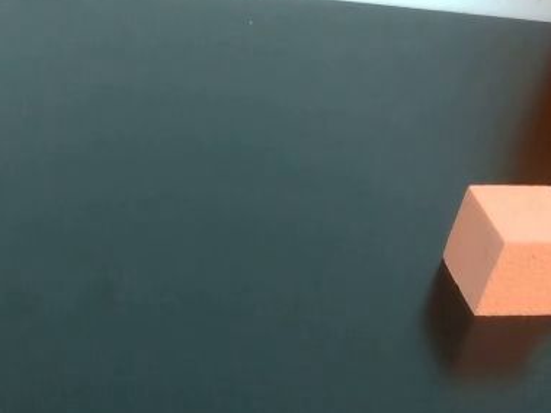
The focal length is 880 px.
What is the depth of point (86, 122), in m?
0.437
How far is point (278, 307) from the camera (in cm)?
34.1
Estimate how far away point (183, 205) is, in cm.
39.0
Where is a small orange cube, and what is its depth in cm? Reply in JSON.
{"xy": [516, 247], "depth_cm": 33.0}
